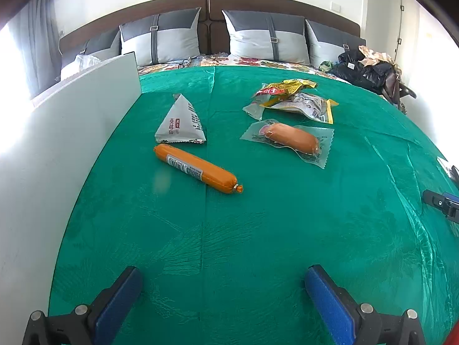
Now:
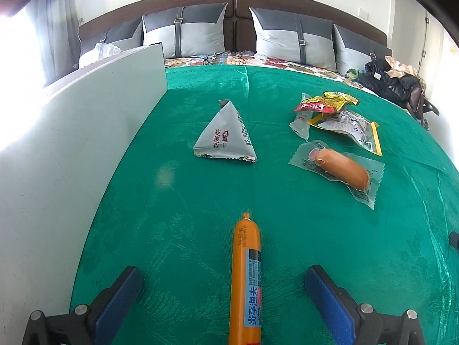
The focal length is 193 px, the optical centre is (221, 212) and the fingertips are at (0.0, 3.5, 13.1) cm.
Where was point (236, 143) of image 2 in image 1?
[186, 129]
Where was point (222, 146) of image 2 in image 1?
[175, 132]
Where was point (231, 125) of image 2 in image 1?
[182, 114]
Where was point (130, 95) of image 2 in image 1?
[106, 100]
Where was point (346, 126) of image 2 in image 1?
[298, 104]
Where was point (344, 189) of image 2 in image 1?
[293, 155]
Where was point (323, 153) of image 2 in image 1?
[272, 127]
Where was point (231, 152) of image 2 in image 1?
[183, 137]
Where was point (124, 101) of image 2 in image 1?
[100, 107]
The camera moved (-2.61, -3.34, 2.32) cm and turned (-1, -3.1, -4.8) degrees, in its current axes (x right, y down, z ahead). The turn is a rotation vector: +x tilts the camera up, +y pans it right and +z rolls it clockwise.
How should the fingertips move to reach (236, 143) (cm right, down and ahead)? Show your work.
Match in image 1: (186, 129)
Lens distortion: too large to triangulate
Depth ≈ 16.0 cm
Right of the camera ≈ 1.2 cm
Down from the camera ≈ -6.0 cm
From the fingertips = (right, down, depth) - fingertips = (1.2, -6.0, 16.0) - (0.0, 3.5, 13.1) = (1.2, -9.5, 2.9) cm
Between the fingers? no
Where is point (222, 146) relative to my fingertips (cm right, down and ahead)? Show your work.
Match in image 1: (175, 132)
Lens distortion: too large to triangulate
Depth ≈ 16.3 cm
Right of the camera ≈ 0.0 cm
Down from the camera ≈ -5.8 cm
From the fingertips = (right, down, depth) - fingertips = (0.0, -5.8, 16.3) - (0.0, 3.5, 13.1) = (0.0, -9.3, 3.2) cm
Between the fingers? no
